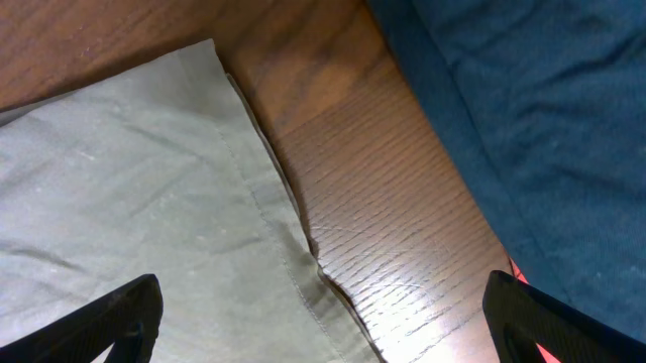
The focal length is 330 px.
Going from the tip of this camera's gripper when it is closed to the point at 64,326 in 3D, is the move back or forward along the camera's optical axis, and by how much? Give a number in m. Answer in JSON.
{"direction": "back", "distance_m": 0.030}

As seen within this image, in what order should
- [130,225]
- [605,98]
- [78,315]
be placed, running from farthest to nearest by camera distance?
1. [130,225]
2. [605,98]
3. [78,315]

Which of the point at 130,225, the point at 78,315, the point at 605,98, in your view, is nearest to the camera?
the point at 78,315

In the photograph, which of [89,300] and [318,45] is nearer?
[318,45]

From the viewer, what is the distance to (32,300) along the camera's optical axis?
201 mm

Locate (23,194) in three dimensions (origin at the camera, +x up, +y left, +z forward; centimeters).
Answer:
(-0.8, 17.1, 18.7)

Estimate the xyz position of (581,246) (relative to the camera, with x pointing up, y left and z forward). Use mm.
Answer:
(-35, -140, 173)

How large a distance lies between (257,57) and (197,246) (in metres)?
0.11

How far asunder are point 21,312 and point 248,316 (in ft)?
0.47

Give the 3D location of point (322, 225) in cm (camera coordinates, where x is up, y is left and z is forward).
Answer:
(-2.6, -0.1, 18.8)

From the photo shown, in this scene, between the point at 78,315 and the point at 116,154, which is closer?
the point at 78,315

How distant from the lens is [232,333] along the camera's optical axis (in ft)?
0.67

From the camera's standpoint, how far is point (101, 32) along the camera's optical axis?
0.17 metres

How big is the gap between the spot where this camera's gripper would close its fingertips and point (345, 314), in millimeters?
115

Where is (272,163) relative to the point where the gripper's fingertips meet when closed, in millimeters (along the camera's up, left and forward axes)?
(44, 26, 87)

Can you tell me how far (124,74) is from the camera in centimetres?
17.3

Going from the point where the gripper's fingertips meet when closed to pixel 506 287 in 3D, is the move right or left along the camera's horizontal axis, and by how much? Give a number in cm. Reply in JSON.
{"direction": "right", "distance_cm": 4.9}

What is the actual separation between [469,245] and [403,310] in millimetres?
56

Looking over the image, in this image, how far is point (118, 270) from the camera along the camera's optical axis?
0.643 feet

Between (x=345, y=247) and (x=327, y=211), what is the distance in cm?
2.4

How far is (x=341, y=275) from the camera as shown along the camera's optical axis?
0.638 ft

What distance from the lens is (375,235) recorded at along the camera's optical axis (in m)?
0.19

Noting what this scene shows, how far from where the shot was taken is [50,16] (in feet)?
0.55

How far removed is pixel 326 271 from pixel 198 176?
0.302ft

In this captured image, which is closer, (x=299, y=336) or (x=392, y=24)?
(x=392, y=24)

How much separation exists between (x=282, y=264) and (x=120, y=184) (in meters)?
0.10

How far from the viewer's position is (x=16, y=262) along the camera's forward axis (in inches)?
7.71
